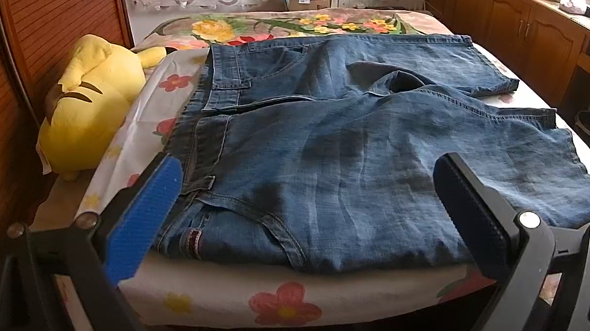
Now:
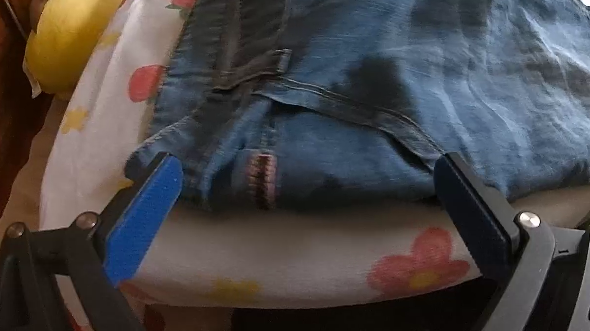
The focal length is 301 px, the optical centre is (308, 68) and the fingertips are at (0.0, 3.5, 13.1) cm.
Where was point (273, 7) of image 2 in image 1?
[215, 146]
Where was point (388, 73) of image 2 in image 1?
[275, 192]
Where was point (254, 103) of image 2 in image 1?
[194, 204]
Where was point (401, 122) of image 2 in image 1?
[274, 220]
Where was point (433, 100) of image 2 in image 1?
[301, 208]
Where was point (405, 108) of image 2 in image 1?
[278, 213]
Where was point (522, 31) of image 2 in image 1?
[402, 153]
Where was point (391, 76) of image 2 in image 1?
[276, 193]
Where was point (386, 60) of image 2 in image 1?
[276, 183]
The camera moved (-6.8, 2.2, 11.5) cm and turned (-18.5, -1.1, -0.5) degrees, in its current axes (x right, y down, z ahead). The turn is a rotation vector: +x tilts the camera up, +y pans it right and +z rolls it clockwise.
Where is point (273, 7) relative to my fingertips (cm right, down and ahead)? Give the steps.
In image 1: (215, 146)
Lens distortion: too large to triangulate
Depth by eye ≈ 18.7 cm
Right of the camera = (x − centre x) × depth ÷ focal length = (273 − 308) × 18.7 ÷ 301 = -2.2 cm
Down from the camera = (y − centre y) × depth ÷ focal length = (7 − 68) × 18.7 ÷ 301 = -3.8 cm
Offset = (right, down, depth) − fingertips = (-2.2, -3.8, 18.7) − (0.0, 3.5, 13.1) = (-2.2, -7.3, 5.6) cm
Between the fingers? no
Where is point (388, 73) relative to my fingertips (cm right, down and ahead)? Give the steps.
In image 1: (275, 192)
Lens distortion: small
With the camera's turn undone = (275, 192) rotated by (18.5, 1.1, 0.5) degrees = (282, 88)
Disparity in x = 282 − 388 = -106 px
Pixels from centre = 282 − 308 = -26 px
Depth = (focal length × move right − pixels from centre × move ahead) ÷ disparity = (301 × (-6.8) − (-26) × 11.5) ÷ (-106) = (-2046.8 − (-299)) ÷ (-106) = -1747.8 ÷ (-106) = 16.5 cm
Right of the camera = (x − centre x) × depth ÷ focal length = (388 − 308) × 16.5 ÷ 301 = 4.4 cm
Down from the camera = (y − centre y) × depth ÷ focal length = (73 − 68) × 16.5 ÷ 301 = 0.3 cm
Offset = (right, down, depth) − fingertips = (4.4, 0.3, 16.5) − (0.0, 3.5, 13.1) = (4.4, -3.2, 3.4) cm
Between the fingers? no
